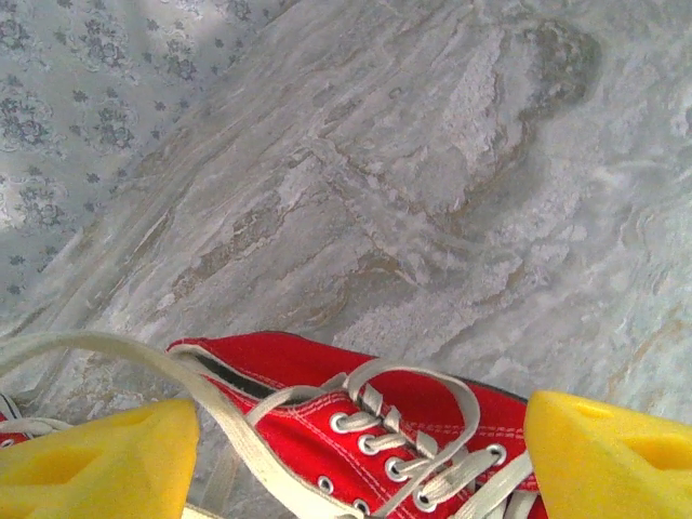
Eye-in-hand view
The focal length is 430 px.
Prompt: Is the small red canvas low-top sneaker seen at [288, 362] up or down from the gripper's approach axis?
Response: down

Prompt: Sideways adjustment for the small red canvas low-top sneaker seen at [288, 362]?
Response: 3.7cm left

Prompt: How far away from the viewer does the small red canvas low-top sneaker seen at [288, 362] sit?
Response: 22.8cm

